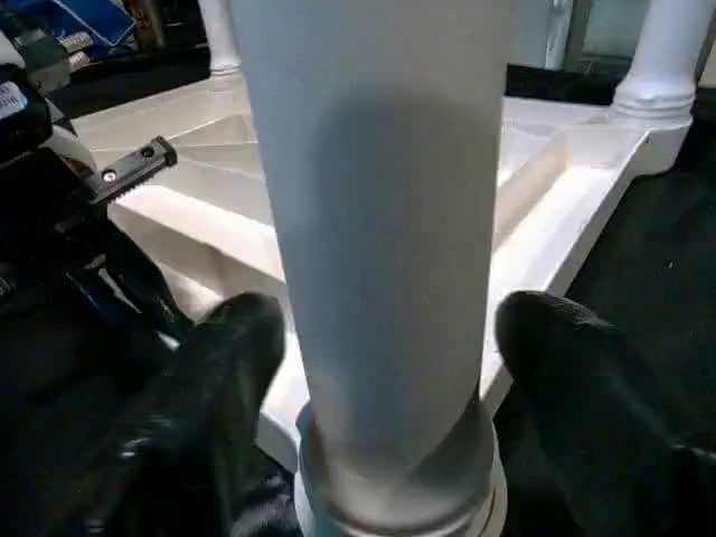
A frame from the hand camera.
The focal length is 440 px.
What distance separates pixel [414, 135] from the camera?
5.0 cm

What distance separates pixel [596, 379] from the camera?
7.0 cm

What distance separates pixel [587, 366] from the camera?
7.2 cm

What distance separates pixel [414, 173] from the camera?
5.2 cm

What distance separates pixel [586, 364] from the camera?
7.2 cm

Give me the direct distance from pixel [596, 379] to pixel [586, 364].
0.3 cm

